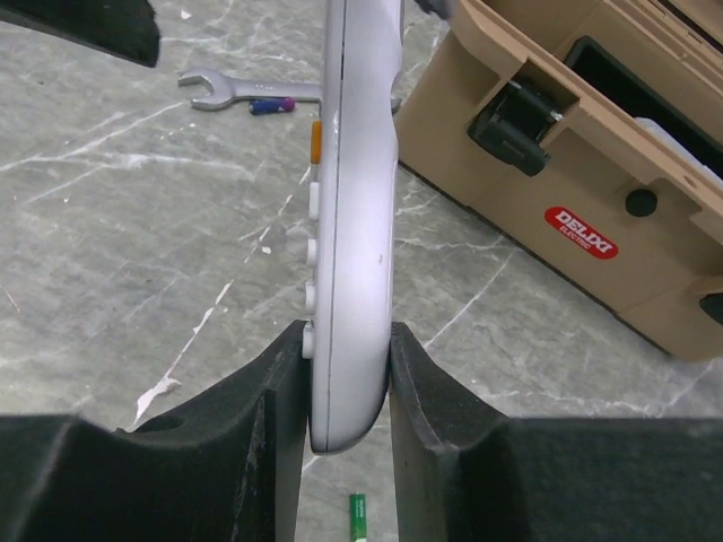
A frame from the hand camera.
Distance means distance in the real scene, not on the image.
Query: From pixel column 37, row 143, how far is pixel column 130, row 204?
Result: roughly 77 millimetres
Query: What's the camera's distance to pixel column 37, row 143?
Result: roughly 350 millimetres
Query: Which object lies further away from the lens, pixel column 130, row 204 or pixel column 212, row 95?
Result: pixel column 212, row 95
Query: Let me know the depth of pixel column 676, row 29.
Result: roughly 490 millimetres
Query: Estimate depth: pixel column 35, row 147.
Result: roughly 348 millimetres
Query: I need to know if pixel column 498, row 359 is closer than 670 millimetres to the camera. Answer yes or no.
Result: yes
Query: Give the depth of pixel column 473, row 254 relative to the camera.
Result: roughly 480 millimetres
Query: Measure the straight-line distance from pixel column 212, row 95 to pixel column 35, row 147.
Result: roughly 145 millimetres
